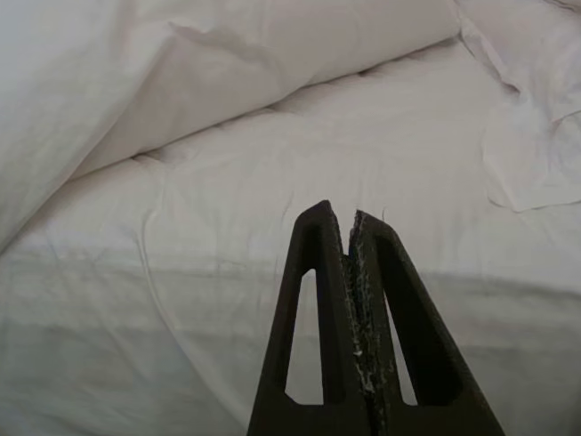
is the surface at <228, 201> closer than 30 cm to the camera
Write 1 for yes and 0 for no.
0
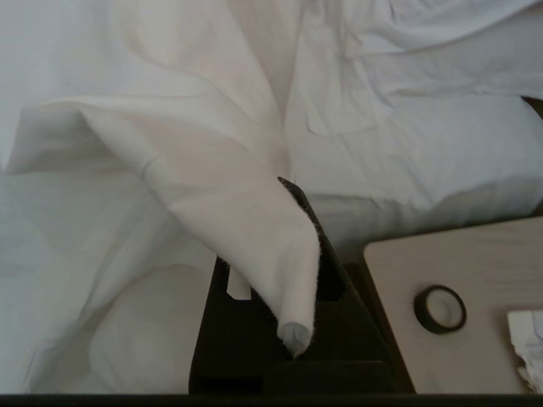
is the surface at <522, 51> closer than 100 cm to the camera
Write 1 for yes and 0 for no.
1
